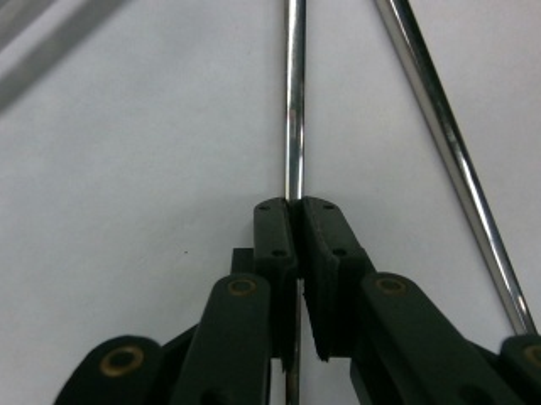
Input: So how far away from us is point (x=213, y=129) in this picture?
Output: 10.7 cm.
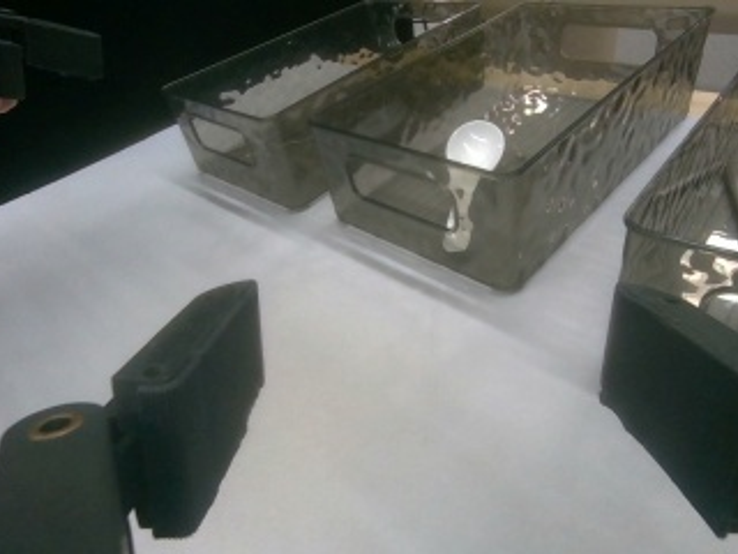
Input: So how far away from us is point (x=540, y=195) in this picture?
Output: 25.0 cm.
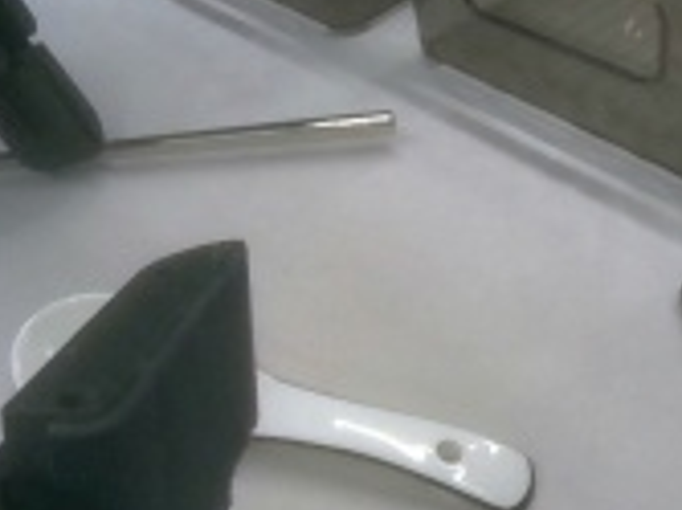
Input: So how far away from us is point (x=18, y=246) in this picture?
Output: 30.8 cm.
